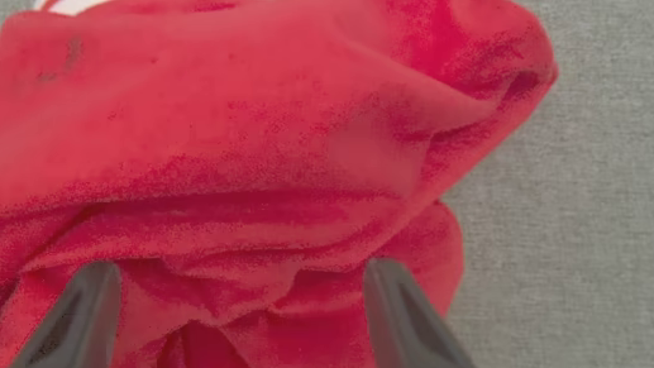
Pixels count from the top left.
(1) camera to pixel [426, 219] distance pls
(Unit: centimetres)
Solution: 17.9 cm
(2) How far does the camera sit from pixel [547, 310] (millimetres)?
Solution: 181 mm
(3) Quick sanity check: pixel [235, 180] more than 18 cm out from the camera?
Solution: No
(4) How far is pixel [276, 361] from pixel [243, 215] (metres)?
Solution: 0.041 m
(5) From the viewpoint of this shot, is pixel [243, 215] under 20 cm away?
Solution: Yes
